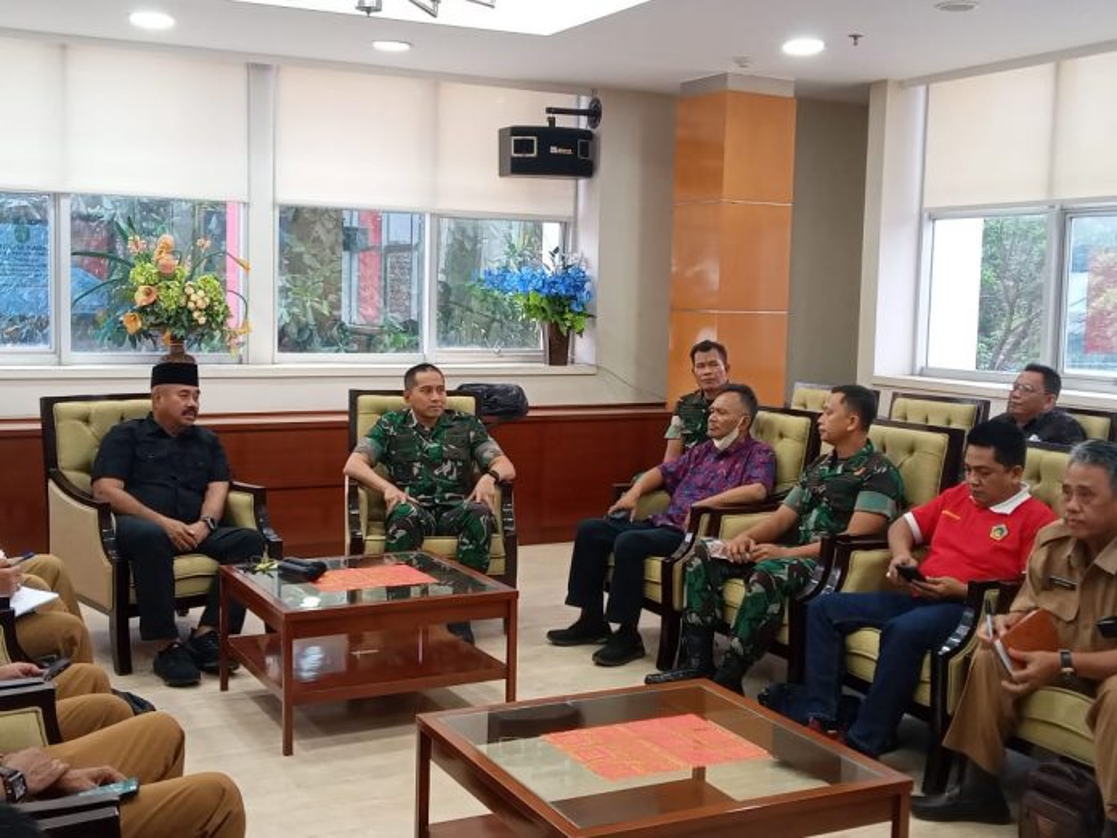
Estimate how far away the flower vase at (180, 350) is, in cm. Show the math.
Opposite edges: (159, 361), (196, 361)
Real size: about 19.2 cm
Size in the image = 196 - 159 = 37 px
Focal length: about 1290 px
Distance = focal length * real size / size in the image = 1290 * 19.2 / 37 = 669.4 cm
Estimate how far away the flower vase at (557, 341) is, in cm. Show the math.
Opposite edges: (555, 322), (558, 366)
Real size: about 26.7 cm
Size in the image = sqrt((558 - 555)^2 + (366 - 322)^2) = 44 px
Distance = focal length * real size / size in the image = 1290 * 26.7 / 44 = 782.8 cm
